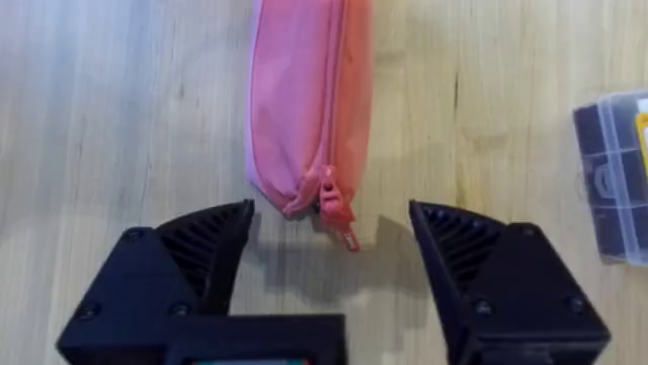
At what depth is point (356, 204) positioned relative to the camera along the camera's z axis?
282 millimetres

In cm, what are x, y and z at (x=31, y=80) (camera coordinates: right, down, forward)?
(-20.3, -6.6, 25.4)

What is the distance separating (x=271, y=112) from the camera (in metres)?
0.219

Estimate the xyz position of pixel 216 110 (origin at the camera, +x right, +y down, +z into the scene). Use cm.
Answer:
(-8.2, -4.9, 27.1)

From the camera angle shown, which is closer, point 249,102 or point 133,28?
point 249,102

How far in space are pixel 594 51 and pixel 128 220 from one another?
40.4 centimetres

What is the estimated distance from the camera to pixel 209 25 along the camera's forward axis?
0.274 m

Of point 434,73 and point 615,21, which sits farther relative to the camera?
point 615,21

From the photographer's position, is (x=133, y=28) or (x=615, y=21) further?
(x=615, y=21)

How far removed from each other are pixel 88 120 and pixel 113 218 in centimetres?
7.1

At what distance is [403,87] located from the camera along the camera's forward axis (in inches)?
11.58

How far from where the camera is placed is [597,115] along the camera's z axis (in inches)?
11.50

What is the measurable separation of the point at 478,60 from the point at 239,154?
0.683 ft

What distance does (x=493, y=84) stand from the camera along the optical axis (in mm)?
307

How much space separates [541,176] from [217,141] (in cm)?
26.1

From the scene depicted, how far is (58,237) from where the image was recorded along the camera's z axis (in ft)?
0.821

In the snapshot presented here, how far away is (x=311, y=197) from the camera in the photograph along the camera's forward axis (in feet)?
0.666
